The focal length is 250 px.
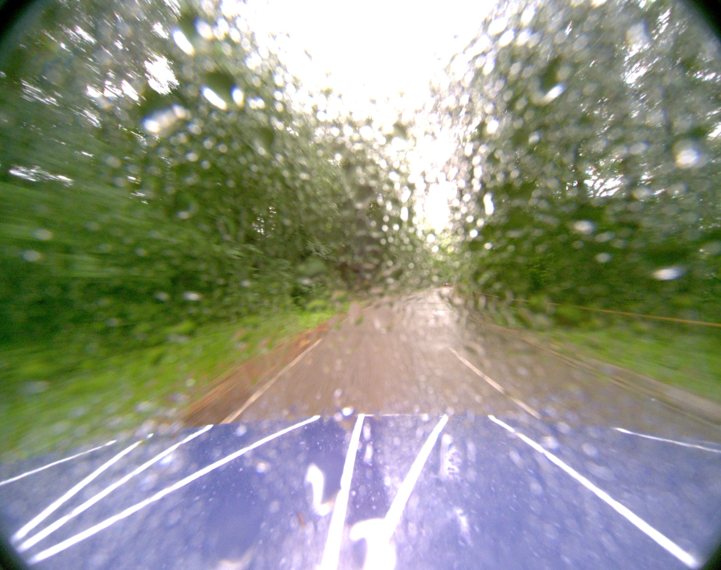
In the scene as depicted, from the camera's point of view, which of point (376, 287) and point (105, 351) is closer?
point (105, 351)

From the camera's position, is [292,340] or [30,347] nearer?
[30,347]

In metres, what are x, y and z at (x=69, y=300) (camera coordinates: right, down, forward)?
(-6.20, 0.26, 5.37)

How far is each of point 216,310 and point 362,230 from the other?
16680 mm

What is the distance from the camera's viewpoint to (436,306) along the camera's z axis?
54.1ft

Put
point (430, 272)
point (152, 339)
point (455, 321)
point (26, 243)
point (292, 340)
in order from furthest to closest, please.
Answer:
point (430, 272) > point (455, 321) > point (292, 340) > point (152, 339) > point (26, 243)

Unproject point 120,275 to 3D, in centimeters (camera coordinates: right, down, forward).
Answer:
(-495, -24, 520)

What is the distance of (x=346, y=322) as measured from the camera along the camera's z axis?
11.3 m

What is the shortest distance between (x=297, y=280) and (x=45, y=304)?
10.6 meters

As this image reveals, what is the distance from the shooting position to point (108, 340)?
5070 mm

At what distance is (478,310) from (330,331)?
30.8ft

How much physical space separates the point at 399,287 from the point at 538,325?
3460 cm

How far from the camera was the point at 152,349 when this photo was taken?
6103mm

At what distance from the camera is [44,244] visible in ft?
10.9

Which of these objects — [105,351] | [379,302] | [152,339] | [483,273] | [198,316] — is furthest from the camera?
[483,273]

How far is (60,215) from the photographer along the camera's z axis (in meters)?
4.37

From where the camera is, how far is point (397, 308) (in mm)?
16049

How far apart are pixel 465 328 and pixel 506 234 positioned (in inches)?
525

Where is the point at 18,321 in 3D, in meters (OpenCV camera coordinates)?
(-5.70, 0.57, 4.21)

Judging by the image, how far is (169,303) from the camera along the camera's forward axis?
684 cm

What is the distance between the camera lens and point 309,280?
14860 millimetres

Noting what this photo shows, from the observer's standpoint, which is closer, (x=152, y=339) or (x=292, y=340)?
(x=152, y=339)

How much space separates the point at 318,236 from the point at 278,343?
1437cm
